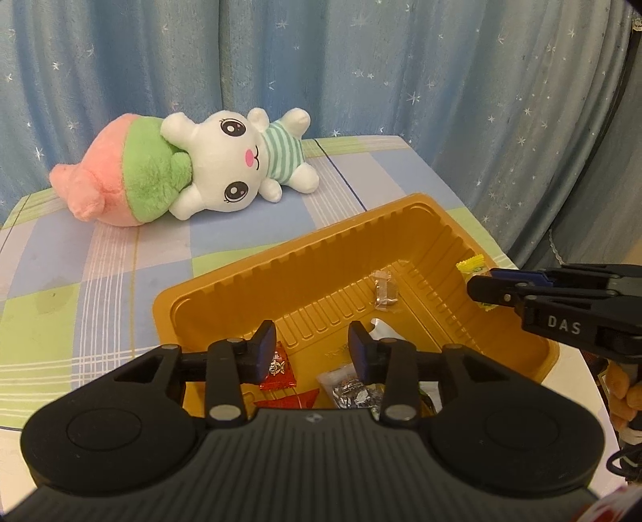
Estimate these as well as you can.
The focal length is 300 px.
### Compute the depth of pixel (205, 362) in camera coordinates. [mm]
approx. 93 millimeters

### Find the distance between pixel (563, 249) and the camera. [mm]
approx. 889 millimeters

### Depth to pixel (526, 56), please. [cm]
approx. 44.9 centimeters

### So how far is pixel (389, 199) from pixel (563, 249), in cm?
approx. 102.4 centimeters

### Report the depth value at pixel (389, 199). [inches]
approx. 15.8 inches

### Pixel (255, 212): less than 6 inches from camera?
no

